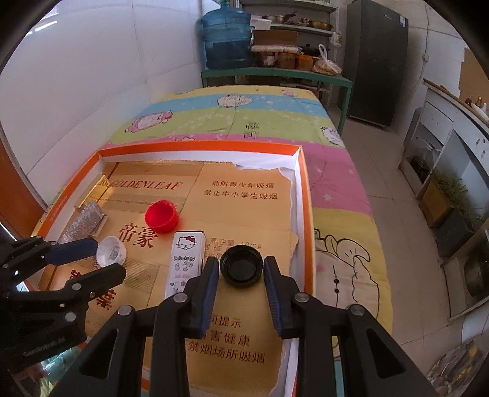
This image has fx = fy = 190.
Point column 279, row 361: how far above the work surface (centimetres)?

Its height is 0.0 cm.

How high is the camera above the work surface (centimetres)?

It's 13.3 cm up.

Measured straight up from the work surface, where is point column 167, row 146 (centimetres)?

It's 2.7 cm up.

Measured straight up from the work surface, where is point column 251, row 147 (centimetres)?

It's 2.6 cm up.

